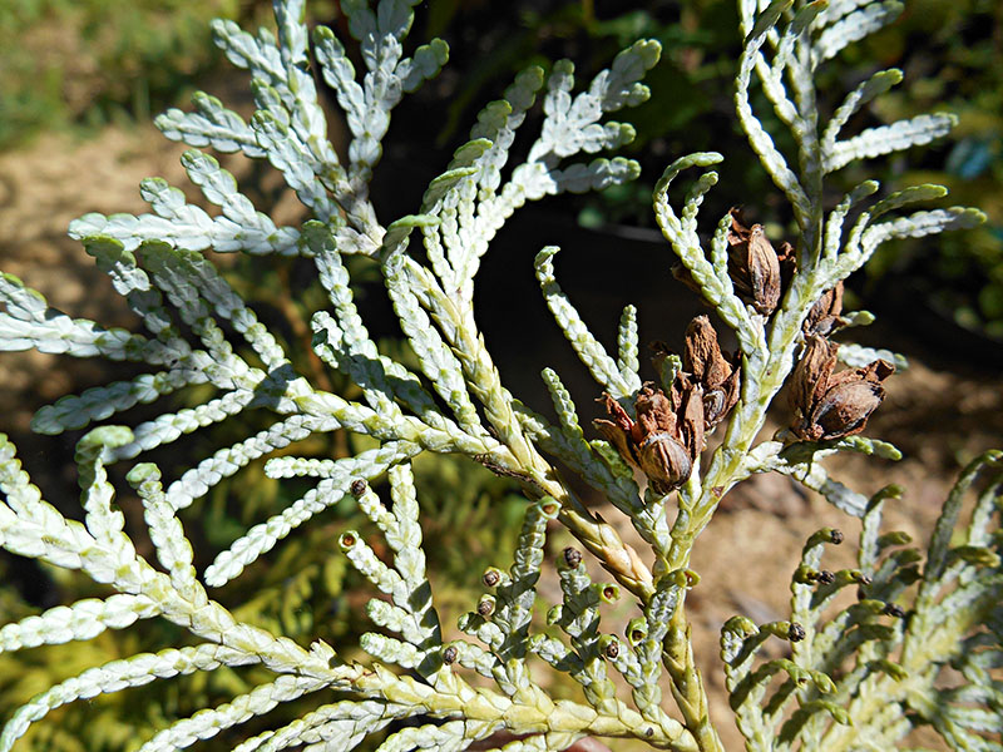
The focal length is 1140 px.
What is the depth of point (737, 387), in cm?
12.2
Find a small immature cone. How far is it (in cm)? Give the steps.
Location: (710, 371)
Edge pixels: (696, 317), (722, 419)
Size in the image = sqrt((722 - 696)^2 + (419 - 317)^2) = 105 px
Physical size: about 1.1 cm
Depth = focal length * physical size / size in the image = 1140 * 1.1 / 105 = 11.9 cm
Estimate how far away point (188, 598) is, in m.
0.11
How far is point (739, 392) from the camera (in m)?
0.12
